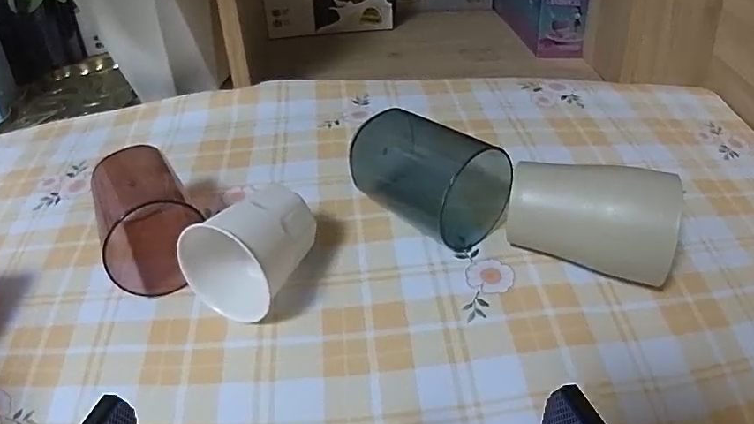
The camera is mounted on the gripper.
Turn this picture upside down. Is the beige cup @ <606, 218> then on the right or left of the white cup @ <234, 274>?
left
If this photo were mirrored left to right, would the white cup @ <234, 274> end up on the left half?
no
